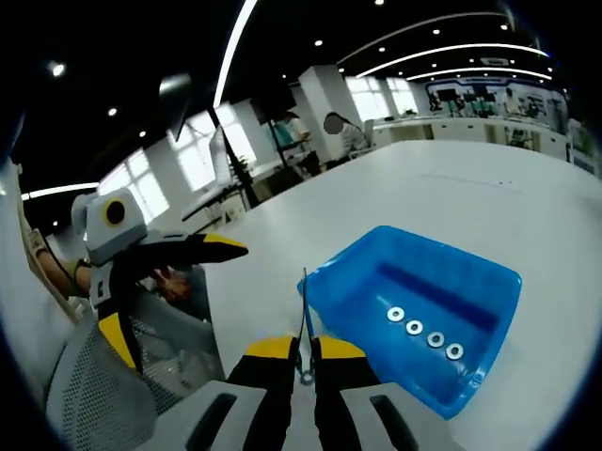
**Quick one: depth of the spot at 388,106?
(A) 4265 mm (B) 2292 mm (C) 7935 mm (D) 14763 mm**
(A)

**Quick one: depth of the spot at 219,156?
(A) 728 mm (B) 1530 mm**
(A)

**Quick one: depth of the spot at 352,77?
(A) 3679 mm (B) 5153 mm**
(A)

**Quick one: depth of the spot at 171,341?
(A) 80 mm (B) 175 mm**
(B)

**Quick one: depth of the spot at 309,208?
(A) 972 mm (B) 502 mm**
(B)

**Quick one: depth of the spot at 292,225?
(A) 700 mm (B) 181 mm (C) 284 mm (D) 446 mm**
(D)

